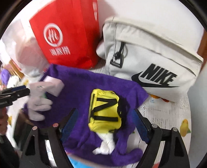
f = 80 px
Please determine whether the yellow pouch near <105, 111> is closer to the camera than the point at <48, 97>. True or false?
true

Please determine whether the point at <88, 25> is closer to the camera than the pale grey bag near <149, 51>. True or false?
false

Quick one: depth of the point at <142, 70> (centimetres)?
16.4 cm

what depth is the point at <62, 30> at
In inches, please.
6.1 in

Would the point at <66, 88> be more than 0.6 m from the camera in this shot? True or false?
false

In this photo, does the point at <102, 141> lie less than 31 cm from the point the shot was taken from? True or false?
true

